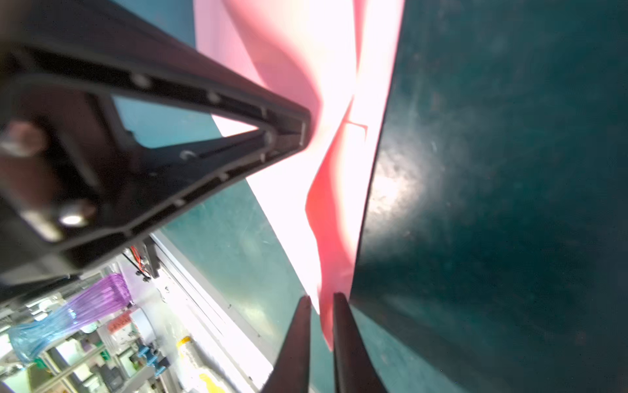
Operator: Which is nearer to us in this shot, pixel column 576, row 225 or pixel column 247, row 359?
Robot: pixel column 576, row 225
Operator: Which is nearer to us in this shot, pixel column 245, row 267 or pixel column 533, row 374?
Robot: pixel column 533, row 374
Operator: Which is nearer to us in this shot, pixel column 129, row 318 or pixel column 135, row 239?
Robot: pixel column 135, row 239
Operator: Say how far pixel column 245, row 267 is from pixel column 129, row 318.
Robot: 0.745 m
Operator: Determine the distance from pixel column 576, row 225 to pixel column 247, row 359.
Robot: 0.250 m
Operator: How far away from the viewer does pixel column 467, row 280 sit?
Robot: 0.065 m
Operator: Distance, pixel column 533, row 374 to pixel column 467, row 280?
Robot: 0.029 m
